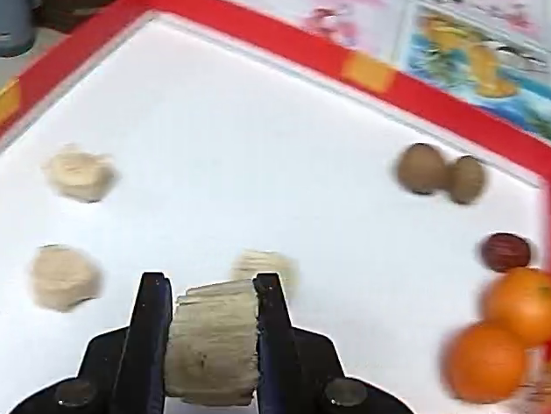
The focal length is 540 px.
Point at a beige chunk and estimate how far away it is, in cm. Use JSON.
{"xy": [62, 274], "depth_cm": 17.0}
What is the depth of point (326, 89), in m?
0.28
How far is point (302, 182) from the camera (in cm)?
23.4
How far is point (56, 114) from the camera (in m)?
0.24
